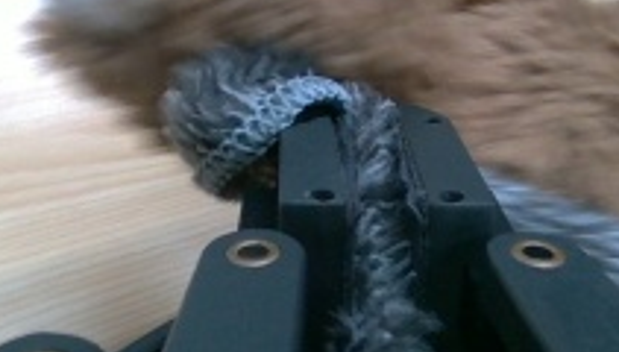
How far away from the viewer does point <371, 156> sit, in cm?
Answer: Approximately 11 centimeters.
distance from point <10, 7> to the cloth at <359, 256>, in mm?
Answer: Estimated: 229 millimeters.
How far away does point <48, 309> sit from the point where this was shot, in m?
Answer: Approximately 0.19 meters.
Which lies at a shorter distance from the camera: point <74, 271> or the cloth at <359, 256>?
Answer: That's the cloth at <359, 256>.
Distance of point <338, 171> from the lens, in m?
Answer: Approximately 0.09 meters.
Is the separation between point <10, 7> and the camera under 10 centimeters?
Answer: Nope
